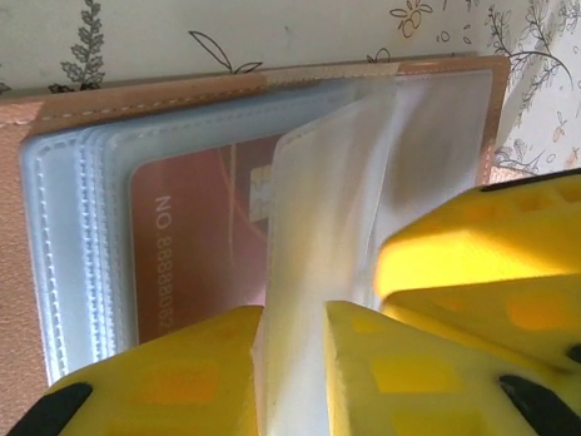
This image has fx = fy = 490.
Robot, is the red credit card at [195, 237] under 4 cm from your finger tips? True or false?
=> true
